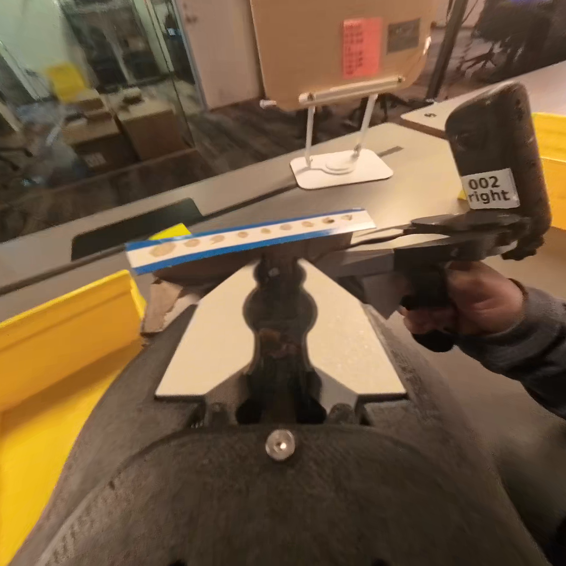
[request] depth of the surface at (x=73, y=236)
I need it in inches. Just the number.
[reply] 19.6
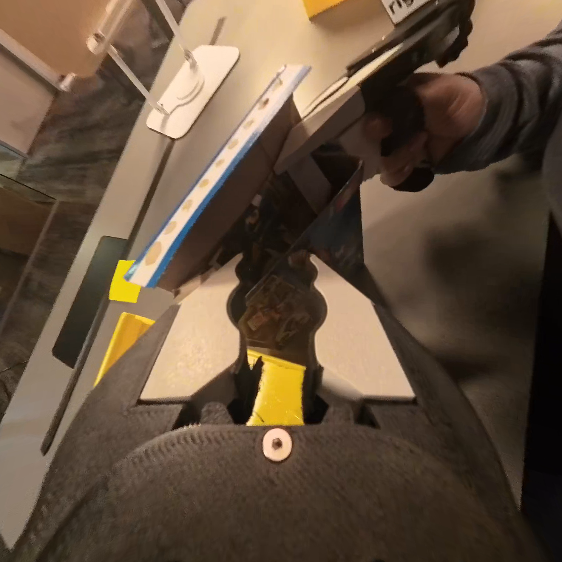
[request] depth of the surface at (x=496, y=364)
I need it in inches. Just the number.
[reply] 8.4
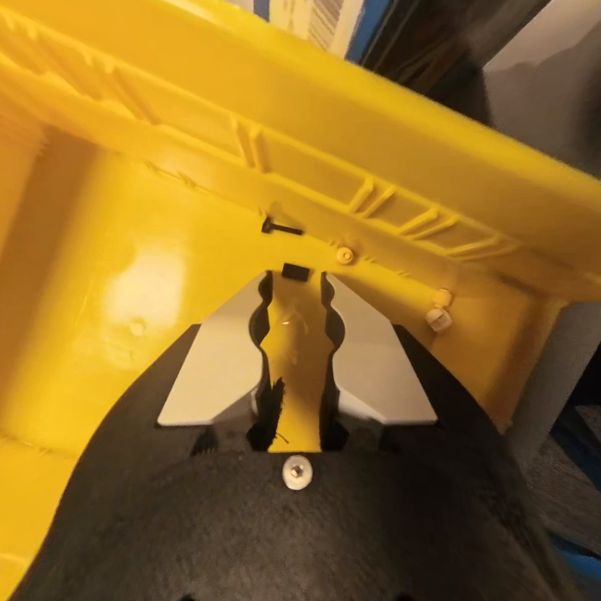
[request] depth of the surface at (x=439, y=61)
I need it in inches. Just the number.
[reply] 4.1
